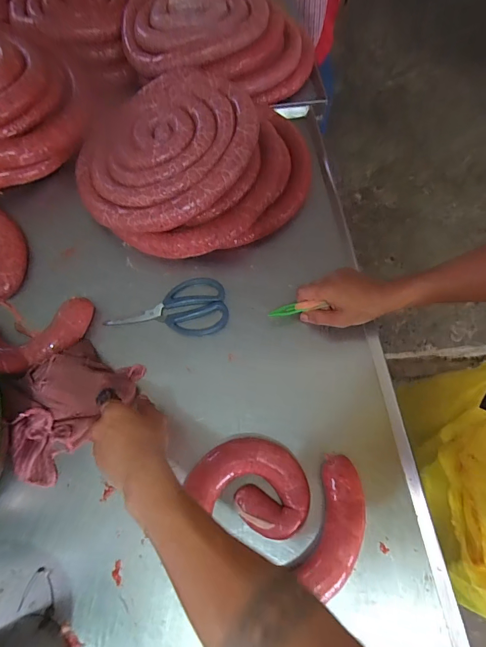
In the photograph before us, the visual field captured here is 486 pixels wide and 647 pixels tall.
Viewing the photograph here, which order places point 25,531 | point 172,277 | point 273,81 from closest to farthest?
point 25,531 < point 172,277 < point 273,81

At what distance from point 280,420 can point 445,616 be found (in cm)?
28.9

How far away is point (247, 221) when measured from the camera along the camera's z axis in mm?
570

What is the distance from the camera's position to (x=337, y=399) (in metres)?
0.523

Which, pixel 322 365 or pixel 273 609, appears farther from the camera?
pixel 322 365

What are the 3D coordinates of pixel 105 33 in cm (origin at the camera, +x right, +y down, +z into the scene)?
(-26.0, -54.7, 68.3)

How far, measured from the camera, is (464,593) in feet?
1.566

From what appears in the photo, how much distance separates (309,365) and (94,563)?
15.00 inches

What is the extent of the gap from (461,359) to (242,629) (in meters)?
1.443

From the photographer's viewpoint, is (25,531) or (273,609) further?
(25,531)

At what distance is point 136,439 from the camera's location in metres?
0.373

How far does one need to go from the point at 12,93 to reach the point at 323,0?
43.79 inches

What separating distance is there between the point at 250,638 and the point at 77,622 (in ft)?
1.068

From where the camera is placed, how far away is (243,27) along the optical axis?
0.649m

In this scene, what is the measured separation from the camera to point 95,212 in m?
0.592

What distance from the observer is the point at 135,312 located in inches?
22.46

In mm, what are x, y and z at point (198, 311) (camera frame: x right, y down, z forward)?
(-70, -19, 569)

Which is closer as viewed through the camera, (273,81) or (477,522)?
(477,522)

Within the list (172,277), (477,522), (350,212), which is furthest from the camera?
(350,212)

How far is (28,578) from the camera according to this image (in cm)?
44.7

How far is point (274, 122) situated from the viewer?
0.664 metres

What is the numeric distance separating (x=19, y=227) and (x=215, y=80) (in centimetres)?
41.3

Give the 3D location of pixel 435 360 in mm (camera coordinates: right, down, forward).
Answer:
(738, 142, 1387)
